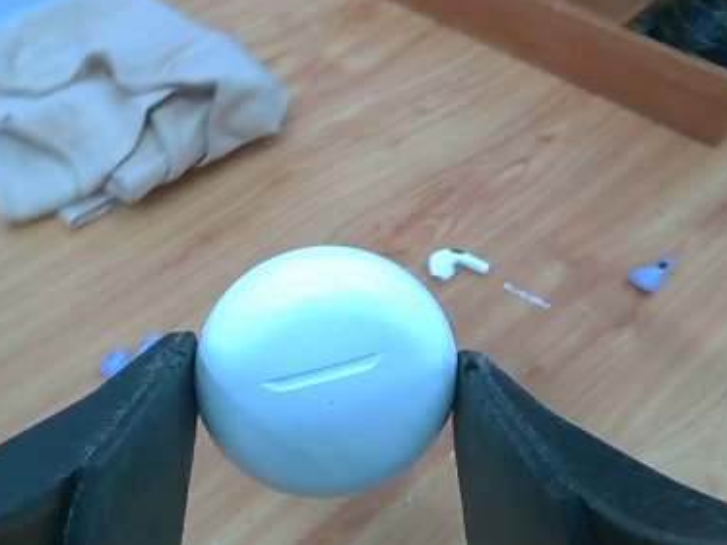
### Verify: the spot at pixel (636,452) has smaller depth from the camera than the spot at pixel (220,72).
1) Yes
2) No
1

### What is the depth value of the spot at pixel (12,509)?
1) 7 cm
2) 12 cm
1

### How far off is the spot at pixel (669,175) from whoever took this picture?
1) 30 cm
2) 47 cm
2

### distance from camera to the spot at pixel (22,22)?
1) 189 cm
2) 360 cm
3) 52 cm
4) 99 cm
3

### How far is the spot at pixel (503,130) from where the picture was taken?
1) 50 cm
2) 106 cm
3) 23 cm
1

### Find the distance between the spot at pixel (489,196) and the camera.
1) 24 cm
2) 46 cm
2

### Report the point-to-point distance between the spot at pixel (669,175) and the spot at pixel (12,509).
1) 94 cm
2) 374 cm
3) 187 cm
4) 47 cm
4

